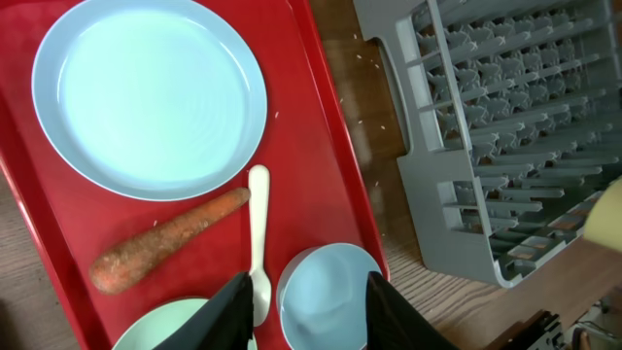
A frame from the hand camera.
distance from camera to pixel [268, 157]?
0.335 m
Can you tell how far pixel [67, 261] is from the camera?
0.256 m
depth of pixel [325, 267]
0.345 m
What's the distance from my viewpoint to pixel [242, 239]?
0.320 m
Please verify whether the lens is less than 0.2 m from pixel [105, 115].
no
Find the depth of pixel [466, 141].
0.323 m
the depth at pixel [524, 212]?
0.465 m
